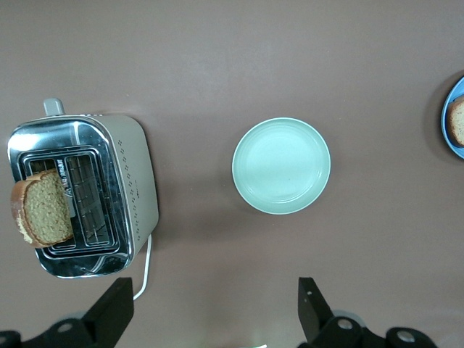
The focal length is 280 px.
<question>If I slice the image with a vertical cut through the gripper, which piece, right or left, would not contain the toaster?</question>
<answer>right</answer>
<question>If the toaster were moved to the opposite side of the gripper, would it then be to the right of the gripper from the camera's view?</question>
<answer>yes</answer>
